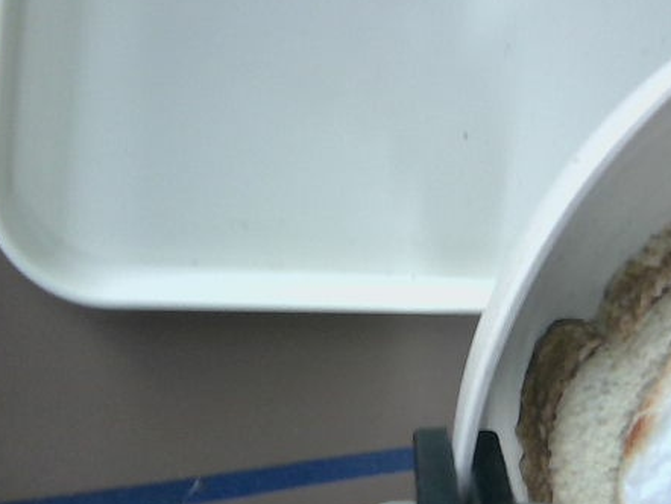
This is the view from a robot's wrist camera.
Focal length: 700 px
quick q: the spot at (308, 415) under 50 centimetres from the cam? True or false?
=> true
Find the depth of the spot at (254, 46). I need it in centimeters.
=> approx. 21.1 centimetres
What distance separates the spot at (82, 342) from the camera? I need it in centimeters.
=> approx. 21.6 centimetres
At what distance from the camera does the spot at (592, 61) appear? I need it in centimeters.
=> approx. 25.6 centimetres
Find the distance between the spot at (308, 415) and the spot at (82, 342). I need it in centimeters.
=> approx. 7.9 centimetres
